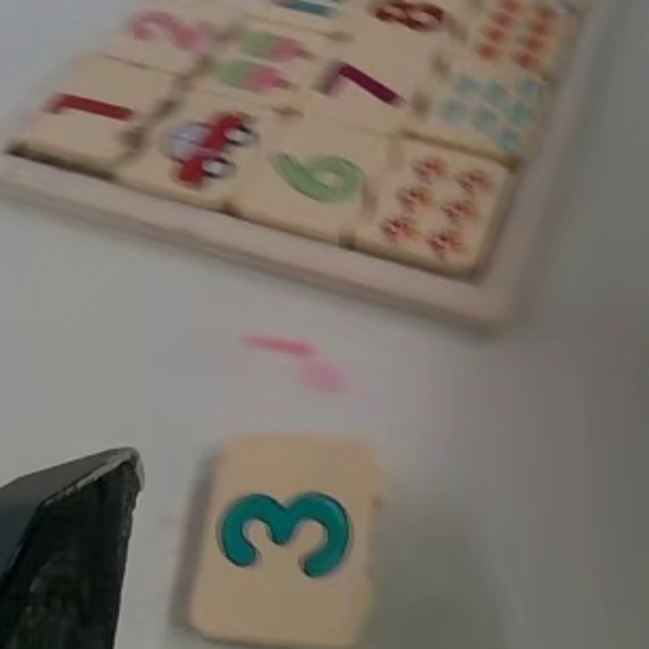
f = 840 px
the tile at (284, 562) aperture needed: 28 millimeters
